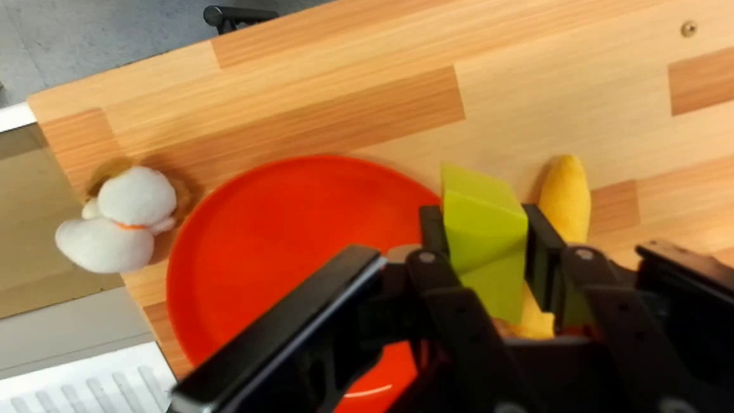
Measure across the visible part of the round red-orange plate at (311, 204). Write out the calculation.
True span ≈ 15.2 cm
Opposite edges: (167, 298), (396, 172)
Apparent span = √((396 - 167)² + (298 - 172)²) = 261 px
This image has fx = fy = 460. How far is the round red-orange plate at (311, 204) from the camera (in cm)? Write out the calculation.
Distance = focal length · true span / apparent span = 460 · 15.2 / 261 = 26.8 cm
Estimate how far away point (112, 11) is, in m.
0.78
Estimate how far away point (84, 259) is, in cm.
23.4
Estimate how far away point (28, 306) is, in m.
0.40
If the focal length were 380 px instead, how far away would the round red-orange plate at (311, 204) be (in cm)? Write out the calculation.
Distance = focal length · true span / apparent span = 380 · 15.2 / 261 = 22.1 cm
